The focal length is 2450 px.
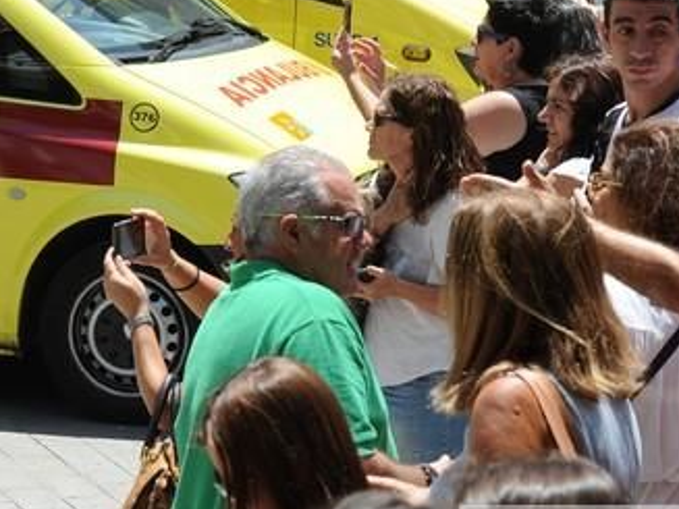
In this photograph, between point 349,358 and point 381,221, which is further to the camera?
point 381,221

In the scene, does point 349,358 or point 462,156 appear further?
point 462,156

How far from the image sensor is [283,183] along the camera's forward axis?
471 centimetres

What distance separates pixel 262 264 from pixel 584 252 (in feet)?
2.42

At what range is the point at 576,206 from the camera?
14.0 ft

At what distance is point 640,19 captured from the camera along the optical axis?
20.5ft

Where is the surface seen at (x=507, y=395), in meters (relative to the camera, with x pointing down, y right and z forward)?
(0.23, 0.28, 4.03)

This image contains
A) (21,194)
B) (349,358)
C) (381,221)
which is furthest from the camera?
(21,194)

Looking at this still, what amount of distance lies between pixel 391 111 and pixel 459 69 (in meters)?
4.46

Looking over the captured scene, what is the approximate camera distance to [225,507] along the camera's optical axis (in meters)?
4.10

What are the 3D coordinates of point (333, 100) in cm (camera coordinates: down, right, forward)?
(-55, -2, 882)

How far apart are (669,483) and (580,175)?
1017 mm

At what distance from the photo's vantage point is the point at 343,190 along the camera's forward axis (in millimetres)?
4791

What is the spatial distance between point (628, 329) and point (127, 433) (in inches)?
143

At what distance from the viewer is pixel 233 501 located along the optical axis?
12.4ft

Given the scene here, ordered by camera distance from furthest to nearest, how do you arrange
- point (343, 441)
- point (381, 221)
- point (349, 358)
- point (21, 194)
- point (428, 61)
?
1. point (428, 61)
2. point (21, 194)
3. point (381, 221)
4. point (349, 358)
5. point (343, 441)

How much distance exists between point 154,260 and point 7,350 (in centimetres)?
331

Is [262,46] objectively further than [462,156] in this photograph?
Yes

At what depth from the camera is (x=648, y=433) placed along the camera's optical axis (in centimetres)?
508

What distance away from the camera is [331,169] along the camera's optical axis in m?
4.81

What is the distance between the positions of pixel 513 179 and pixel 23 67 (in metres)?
2.00

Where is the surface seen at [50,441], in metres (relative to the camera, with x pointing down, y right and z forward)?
(0.62, -0.96, 8.21)

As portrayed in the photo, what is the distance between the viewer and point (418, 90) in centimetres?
593
